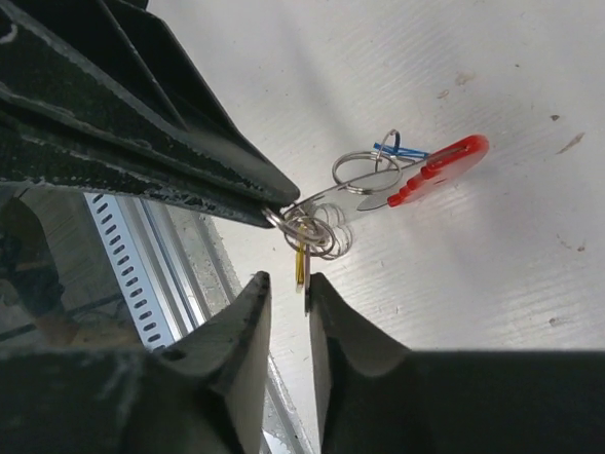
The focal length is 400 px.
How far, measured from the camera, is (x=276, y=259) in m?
0.296

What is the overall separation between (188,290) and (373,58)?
0.757ft

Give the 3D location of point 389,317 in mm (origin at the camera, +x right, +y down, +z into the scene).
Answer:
(58, 60, 264)

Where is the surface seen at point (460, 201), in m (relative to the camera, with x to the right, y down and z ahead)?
(0.095, -0.015, 0.241)

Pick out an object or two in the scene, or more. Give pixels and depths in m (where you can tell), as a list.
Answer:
- yellow key (300,264)
- blue key (401,149): 0.252 m
- metal rail (140,281): 0.358 m

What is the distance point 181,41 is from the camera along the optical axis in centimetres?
31.7

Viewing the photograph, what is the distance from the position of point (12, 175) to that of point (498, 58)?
239mm

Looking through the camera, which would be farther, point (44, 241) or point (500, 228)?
point (44, 241)

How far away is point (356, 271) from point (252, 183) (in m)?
0.175

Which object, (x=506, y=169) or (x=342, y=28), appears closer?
(x=506, y=169)

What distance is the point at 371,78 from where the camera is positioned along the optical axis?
0.844 feet

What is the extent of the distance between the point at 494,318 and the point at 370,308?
2.97 inches

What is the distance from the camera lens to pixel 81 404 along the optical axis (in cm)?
3.1

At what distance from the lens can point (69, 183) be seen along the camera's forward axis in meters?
0.096

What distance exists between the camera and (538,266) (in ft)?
0.742

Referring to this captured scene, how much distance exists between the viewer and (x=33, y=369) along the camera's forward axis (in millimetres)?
32

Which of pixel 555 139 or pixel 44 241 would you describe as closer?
pixel 555 139

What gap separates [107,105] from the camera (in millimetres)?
89
